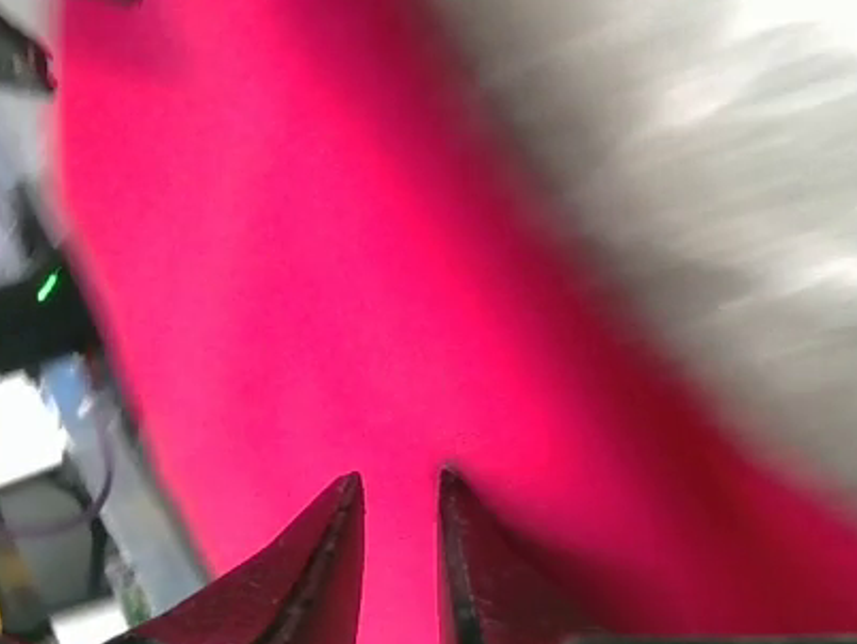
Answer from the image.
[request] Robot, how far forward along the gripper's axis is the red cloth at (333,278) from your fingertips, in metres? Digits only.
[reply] 0.032
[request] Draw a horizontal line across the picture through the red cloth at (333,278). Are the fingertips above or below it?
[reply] below
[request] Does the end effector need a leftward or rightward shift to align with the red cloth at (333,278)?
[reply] left
